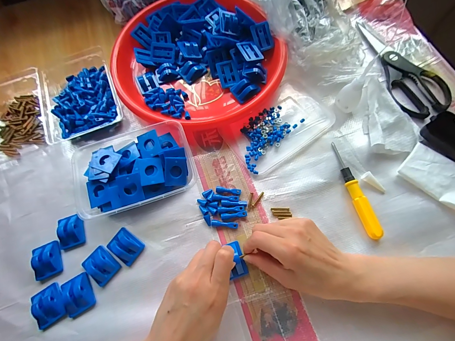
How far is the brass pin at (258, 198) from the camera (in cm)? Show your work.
Edge pixels: (263, 191), (252, 206)
Actual span across the view ≈ 2.8 cm
Span in pixels = √((263 - 252)² + (206 - 191)²) = 19 px
Focal length ≈ 230 px
Distance from the camera = focal length · actual span / span in pixels = 230 · 2.8 / 19 = 33.9 cm
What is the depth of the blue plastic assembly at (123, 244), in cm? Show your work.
Edge pixels: (114, 236), (138, 257)
Actual span across the view ≈ 4.4 cm
Span in pixels = √((138 - 114)² + (257 - 236)²) = 32 px
Distance from the camera = focal length · actual span / span in pixels = 230 · 4.4 / 32 = 31.6 cm
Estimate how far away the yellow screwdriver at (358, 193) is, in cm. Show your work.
Edge pixels: (331, 143), (378, 239)
Actual span across the view ≈ 15.3 cm
Span in pixels = √((378 - 331)² + (239 - 143)²) = 107 px
Distance from the camera = focal length · actual span / span in pixels = 230 · 15.3 / 107 = 32.9 cm
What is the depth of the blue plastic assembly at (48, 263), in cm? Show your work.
Edge pixels: (41, 245), (52, 276)
Actual span across the view ≈ 4.5 cm
Span in pixels = √((52 - 41)² + (276 - 245)²) = 33 px
Distance from the camera = focal length · actual span / span in pixels = 230 · 4.5 / 33 = 31.4 cm
